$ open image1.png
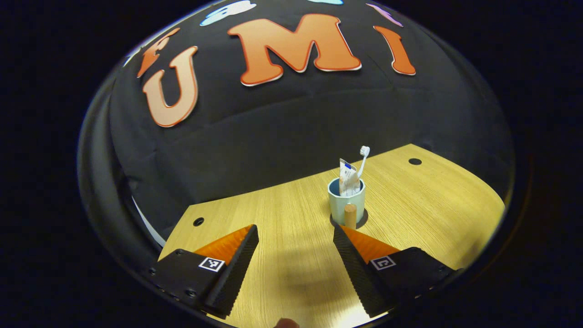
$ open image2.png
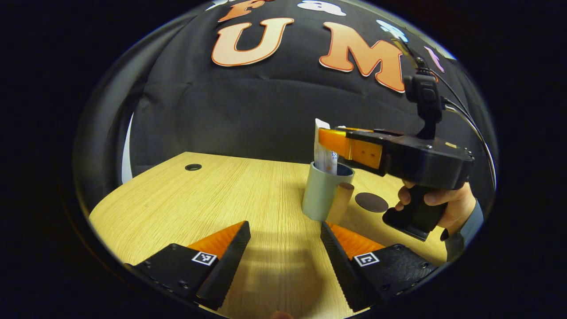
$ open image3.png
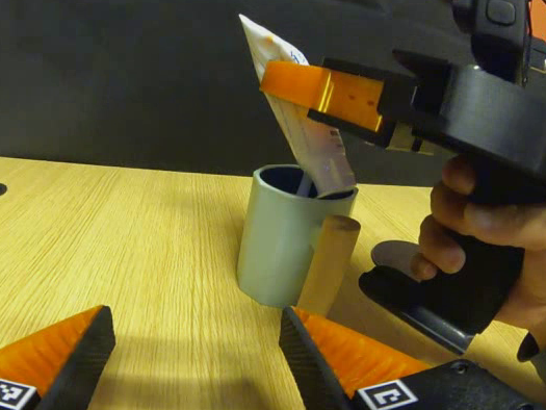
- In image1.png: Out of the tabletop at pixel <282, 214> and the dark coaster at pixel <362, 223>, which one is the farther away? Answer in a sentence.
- The tabletop lies farther out.
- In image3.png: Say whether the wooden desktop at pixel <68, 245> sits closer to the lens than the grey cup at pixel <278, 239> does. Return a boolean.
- False
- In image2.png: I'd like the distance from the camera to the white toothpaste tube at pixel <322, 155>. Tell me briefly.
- 212 millimetres from the camera.
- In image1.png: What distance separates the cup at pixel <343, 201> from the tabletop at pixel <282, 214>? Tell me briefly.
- Close to 209 millimetres.
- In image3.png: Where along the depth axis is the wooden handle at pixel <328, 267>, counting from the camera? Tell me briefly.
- 198 millimetres.
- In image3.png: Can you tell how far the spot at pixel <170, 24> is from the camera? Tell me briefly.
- About 382 millimetres.
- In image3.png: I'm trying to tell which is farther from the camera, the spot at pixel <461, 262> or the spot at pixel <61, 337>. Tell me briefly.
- The spot at pixel <461, 262>, I'd say.
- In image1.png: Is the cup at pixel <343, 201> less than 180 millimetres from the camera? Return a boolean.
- False
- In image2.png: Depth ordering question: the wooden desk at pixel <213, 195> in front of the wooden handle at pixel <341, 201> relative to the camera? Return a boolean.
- False
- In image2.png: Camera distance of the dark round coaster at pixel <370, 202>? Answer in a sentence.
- The camera is 305 millimetres from the dark round coaster at pixel <370, 202>.
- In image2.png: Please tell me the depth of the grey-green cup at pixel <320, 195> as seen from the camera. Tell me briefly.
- Around 218 millimetres.
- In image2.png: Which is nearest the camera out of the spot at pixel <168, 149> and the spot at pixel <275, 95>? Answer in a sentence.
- That's the spot at pixel <275, 95>.
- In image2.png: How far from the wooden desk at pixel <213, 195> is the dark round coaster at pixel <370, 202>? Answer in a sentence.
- The distance is about 390 millimetres.
